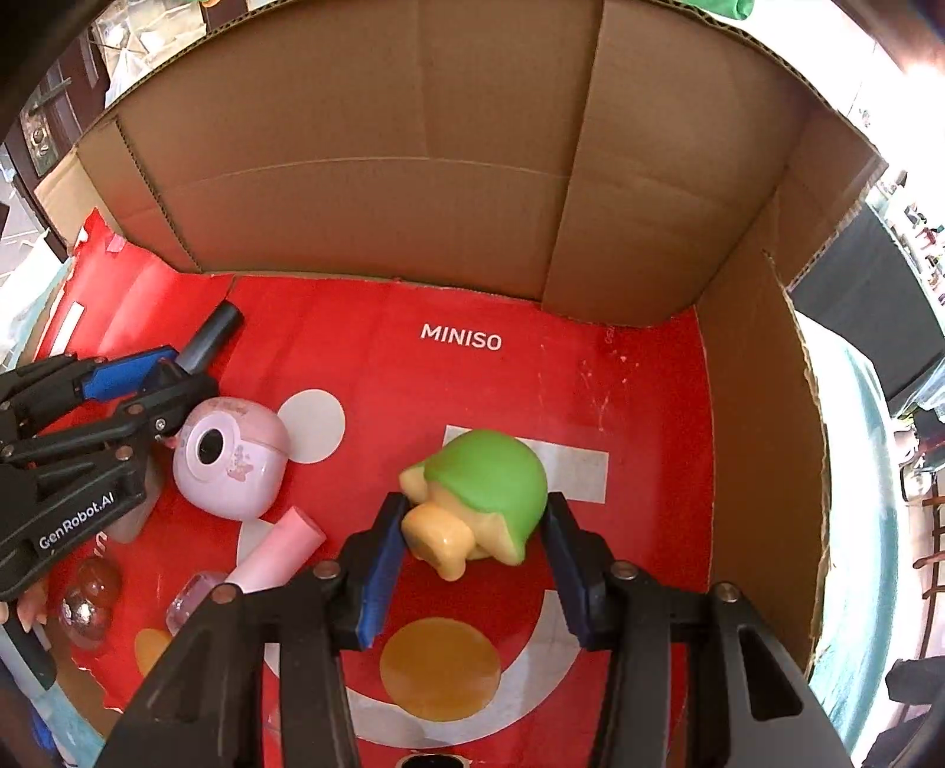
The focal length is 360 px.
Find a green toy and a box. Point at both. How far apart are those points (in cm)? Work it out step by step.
Green toy: pixel (480, 491), depth ≈ 9.7 cm
Box: pixel (602, 161), depth ≈ 8.7 cm
Offset across the image ≈ 10.6 cm
Depth offset = 9.7 - 8.7 = 1.0 cm
Straight-line distance = √(offset across the image² + depth offset²) = √(10.6² + 1.0²) = 10.6 cm
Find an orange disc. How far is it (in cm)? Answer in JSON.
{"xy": [441, 670], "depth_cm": 8.9}
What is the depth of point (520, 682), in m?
0.101
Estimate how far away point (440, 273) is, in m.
0.154
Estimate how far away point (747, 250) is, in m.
0.091
